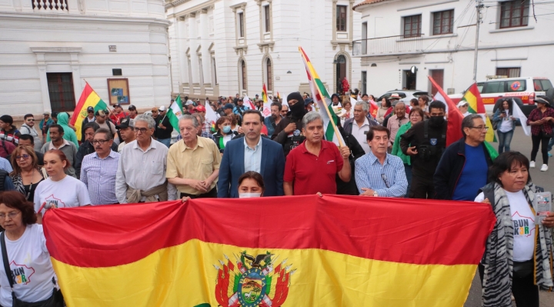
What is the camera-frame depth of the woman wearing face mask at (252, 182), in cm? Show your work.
Edges: (251, 170), (251, 197)
Physical size parallel to the image plane ≈ 25.5 cm
Size in pixels = 197 - 170 = 27 px
Focal length ≈ 410 px
Distance = focal length × physical size / size in pixels = 410 × 25.5 / 27 = 387.2 cm
